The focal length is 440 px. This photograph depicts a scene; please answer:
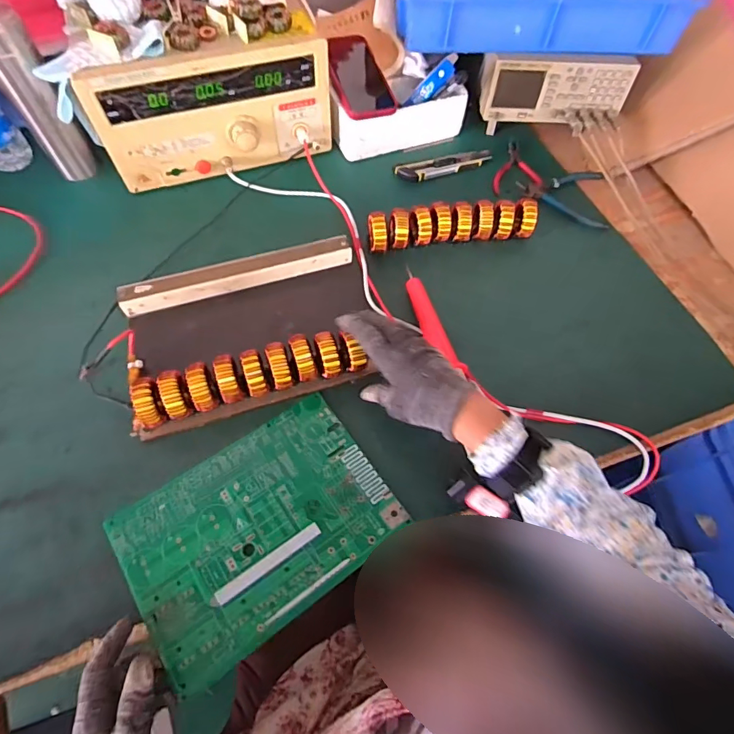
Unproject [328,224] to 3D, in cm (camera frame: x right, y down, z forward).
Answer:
(-5.6, -20.8, 64.1)

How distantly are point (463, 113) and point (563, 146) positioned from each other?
0.180 metres

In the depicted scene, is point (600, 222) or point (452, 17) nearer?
point (452, 17)

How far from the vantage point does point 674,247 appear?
639 millimetres

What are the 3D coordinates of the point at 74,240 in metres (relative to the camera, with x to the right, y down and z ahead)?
(-0.408, -0.176, 0.611)

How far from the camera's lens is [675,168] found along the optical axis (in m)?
1.272

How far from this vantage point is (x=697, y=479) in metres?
0.643

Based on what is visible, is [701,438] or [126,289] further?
[701,438]

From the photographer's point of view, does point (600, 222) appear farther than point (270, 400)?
Yes

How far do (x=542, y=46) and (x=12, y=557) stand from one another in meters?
0.905

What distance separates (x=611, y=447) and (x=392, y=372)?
11.27 inches

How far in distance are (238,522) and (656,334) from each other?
53.7cm

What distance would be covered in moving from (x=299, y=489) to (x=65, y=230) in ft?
1.648

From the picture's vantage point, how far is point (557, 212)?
2.211 feet

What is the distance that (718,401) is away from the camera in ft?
1.768

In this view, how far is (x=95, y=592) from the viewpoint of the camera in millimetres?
407

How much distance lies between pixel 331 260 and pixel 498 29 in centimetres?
40.5

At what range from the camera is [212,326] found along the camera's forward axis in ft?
1.820

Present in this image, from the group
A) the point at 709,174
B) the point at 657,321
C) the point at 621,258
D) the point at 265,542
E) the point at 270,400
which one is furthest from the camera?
the point at 709,174

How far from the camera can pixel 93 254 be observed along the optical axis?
1.998 feet

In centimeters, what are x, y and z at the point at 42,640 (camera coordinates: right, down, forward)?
(-29.1, 24.6, 39.3)

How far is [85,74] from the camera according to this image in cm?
51.0

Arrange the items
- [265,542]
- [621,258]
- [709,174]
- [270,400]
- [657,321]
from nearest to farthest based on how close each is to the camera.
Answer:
[265,542] → [270,400] → [657,321] → [621,258] → [709,174]
